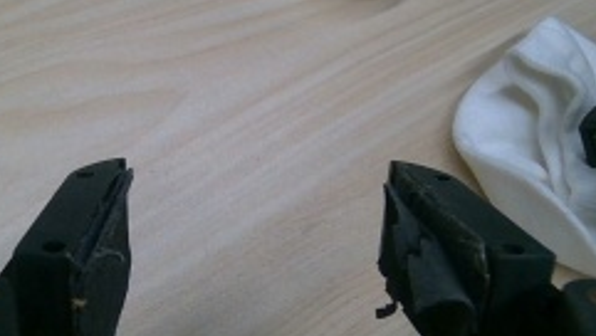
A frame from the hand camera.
Input: closer one? point x=18, y=100 / point x=471, y=25
Output: In the depth comparison of point x=18, y=100 and point x=471, y=25, the closer one is point x=18, y=100.
Input: how far is it point x=471, y=25 to point x=18, y=100
Use inches.
Output: Taking depth into account, point x=471, y=25 and point x=18, y=100 are 7.0 inches apart.
Input: How much distance separates the camera from point x=137, y=119 (inches)?
Output: From where the picture was taken, point x=137, y=119 is about 6.3 inches away.
Input: Can you estimate how far point x=265, y=216 is from point x=23, y=161 (inches)?
Output: Point x=23, y=161 and point x=265, y=216 sit about 2.8 inches from each other.
Input: Give the depth of point x=298, y=300 relative to the camera. Use inches.
Output: Seen from the camera, point x=298, y=300 lies at a depth of 5.6 inches.
